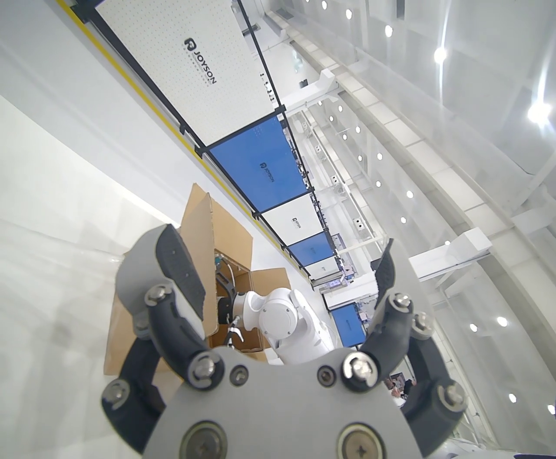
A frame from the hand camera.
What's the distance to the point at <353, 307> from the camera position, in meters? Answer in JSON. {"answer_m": 6.536}
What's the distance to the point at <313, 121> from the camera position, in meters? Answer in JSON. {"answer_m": 8.239}
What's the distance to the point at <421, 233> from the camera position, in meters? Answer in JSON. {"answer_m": 6.771}
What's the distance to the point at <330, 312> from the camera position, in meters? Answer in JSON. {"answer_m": 6.775}
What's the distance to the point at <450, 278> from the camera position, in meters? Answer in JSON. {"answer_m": 6.346}
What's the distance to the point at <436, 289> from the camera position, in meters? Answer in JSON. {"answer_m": 6.704}
